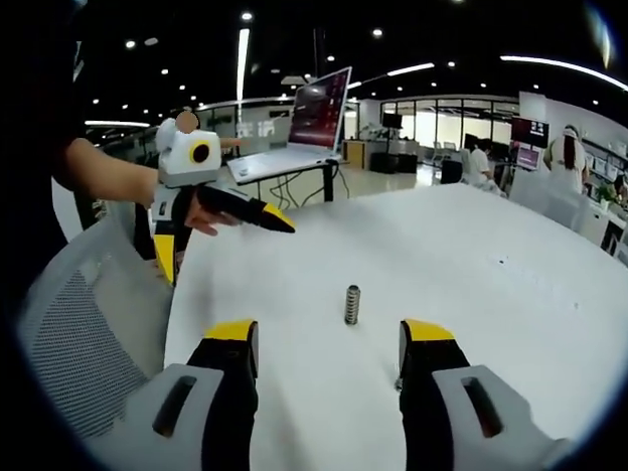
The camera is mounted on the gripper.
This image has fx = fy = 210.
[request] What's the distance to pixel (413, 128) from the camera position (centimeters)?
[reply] 515.0 cm
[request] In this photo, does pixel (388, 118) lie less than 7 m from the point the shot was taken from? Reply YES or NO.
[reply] YES
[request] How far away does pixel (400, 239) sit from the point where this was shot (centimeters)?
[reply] 43.3 cm
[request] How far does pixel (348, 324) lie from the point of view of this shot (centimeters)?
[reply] 24.6 cm
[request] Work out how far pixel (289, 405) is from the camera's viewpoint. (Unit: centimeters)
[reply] 15.4 cm
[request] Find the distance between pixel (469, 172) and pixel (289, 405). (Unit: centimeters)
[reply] 270.8 cm
